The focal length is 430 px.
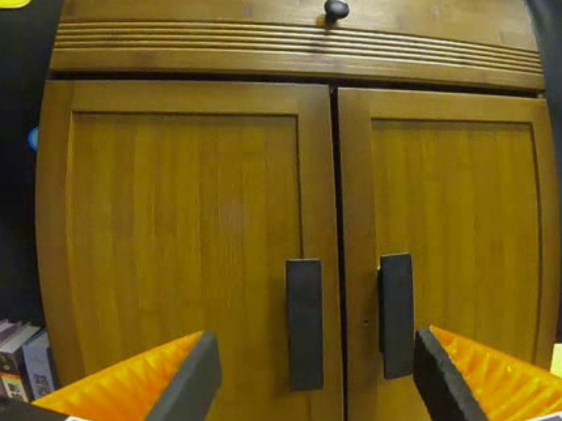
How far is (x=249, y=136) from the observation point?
1.241 ft

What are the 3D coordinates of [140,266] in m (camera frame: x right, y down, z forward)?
(-0.127, 0.061, 0.366)

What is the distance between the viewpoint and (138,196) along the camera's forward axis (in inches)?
14.31

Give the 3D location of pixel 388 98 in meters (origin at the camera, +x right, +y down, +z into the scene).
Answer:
(0.108, -0.125, 0.393)

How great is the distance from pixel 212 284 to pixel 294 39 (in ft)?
0.910

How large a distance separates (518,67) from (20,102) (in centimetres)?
86.6

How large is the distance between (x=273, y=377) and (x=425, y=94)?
36.1cm

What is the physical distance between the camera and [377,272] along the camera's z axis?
15.09 inches

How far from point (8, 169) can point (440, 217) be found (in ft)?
2.509

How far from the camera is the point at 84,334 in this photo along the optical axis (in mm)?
355

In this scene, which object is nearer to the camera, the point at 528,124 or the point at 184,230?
the point at 184,230

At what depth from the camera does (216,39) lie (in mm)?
367

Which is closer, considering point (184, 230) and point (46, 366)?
point (184, 230)

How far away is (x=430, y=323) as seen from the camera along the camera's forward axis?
1.330 ft

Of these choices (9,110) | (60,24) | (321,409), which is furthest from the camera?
(9,110)

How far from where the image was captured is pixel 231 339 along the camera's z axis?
38.2 centimetres

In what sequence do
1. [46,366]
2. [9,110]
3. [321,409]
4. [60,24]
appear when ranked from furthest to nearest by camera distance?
[9,110] → [46,366] → [321,409] → [60,24]

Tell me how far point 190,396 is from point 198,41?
350mm

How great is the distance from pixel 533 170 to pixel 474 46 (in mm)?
180

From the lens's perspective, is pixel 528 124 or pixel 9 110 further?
pixel 9 110

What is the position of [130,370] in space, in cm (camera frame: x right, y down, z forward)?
(-4.9, 6.2, 12.4)

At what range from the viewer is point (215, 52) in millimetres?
366

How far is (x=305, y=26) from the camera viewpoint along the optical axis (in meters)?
0.380
